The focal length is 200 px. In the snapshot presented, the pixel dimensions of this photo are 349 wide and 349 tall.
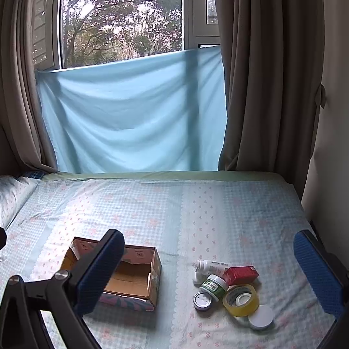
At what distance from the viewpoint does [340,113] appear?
0.581 metres

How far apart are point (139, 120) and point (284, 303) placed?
114.5 centimetres

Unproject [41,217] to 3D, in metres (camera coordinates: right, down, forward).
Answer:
(-0.715, 0.215, 0.868)

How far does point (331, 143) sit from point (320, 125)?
127 mm

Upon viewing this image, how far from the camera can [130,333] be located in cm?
43.0

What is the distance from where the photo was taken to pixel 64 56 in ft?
3.351

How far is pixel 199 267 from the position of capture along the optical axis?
54.2 centimetres

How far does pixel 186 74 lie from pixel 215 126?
1.142 feet

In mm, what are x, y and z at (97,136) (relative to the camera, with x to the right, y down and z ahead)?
(-525, -248, 1265)

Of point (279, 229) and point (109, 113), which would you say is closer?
point (279, 229)

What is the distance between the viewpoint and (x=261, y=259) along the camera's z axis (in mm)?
578

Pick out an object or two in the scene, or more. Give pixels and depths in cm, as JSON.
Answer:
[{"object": "bed", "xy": [149, 207], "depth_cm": 86.9}, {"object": "small round tin", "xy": [203, 300], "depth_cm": 47.5}, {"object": "white bottle", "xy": [209, 267], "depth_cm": 53.9}, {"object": "green label", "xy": [215, 286], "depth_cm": 48.1}, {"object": "white lid", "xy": [261, 317], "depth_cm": 38.7}, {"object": "red carton", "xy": [241, 274], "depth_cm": 48.2}]

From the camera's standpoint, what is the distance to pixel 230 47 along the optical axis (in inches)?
28.77

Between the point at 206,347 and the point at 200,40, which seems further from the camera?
the point at 200,40

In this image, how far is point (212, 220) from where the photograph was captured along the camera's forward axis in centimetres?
75.8

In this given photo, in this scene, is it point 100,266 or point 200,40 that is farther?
point 200,40

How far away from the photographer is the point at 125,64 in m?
0.998

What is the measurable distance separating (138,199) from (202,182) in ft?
1.036
